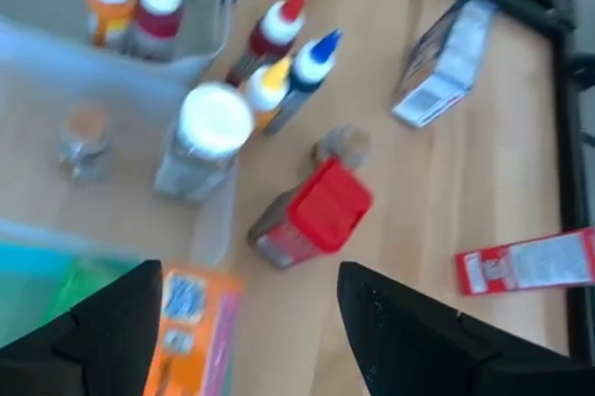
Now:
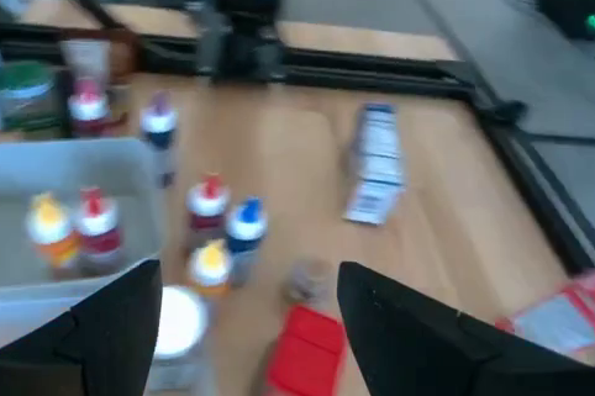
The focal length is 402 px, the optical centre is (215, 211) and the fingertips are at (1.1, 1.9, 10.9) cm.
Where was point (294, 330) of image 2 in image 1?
[325, 179]
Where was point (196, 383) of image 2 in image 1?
[207, 201]
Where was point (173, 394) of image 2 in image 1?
[180, 205]
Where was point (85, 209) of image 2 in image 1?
out of view
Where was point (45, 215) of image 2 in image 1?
out of view
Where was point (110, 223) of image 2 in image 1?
[177, 5]
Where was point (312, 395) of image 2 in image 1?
[323, 240]
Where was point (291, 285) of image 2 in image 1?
[323, 148]
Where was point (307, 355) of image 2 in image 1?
[329, 204]
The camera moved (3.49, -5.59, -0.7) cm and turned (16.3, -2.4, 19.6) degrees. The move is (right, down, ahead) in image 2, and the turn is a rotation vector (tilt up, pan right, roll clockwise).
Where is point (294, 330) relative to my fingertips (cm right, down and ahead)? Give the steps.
Match in image 1: (325, 179)
Lens distortion: small
Without the rotation = (325, 179) rotated by (-16.3, 2.4, -19.6) degrees = (346, 254)
Shift in y = 254 - 330 = -76 px
Pixels from centre = 254 - 211 = 43 px
Depth = (focal length × move down - pixels from centre × move ahead) / shift = (402 × (-5.59) - 43 × (-0.7)) / (-76) = (-2247.18 - (-30.1)) / (-76) = -2217.08 / (-76) = 29.2 cm
Right of the camera = (x - centre x) × depth / focal length = (294 - 215) × 29.2 / 402 = 5.7 cm
Down from the camera = (y - centre y) × depth / focal length = (330 - 211) × 29.2 / 402 = 8.6 cm
Offset = (right, down, depth) - fingertips = (5.7, 8.6, 29.2) - (1.1, 1.9, 10.9) = (4.6, 6.7, 18.3) cm
Is that point where the fingertips would close? no
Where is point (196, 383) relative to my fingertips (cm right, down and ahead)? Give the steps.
Match in image 1: (207, 201)
Lens distortion: small
Without the rotation = (207, 201) rotated by (-16.3, 2.4, -19.6) degrees = (241, 316)
Shift in y = 316 - 383 = -67 px
Pixels from centre = 316 - 211 = 105 px
Depth = (focal length × move down - pixels from centre × move ahead) / shift = (402 × (-5.59) - 105 × (-0.7)) / (-67) = (-2247.18 - (-73.5)) / (-67) = -2173.68 / (-67) = 32.4 cm
Right of the camera = (x - centre x) × depth / focal length = (196 - 215) × 32.4 / 402 = -1.5 cm
Down from the camera = (y - centre y) × depth / focal length = (383 - 211) × 32.4 / 402 = 13.9 cm
Offset = (right, down, depth) - fingertips = (-1.5, 13.9, 32.4) - (1.1, 1.9, 10.9) = (-2.6, 12.0, 21.5) cm
Is that point where the fingertips would close? no
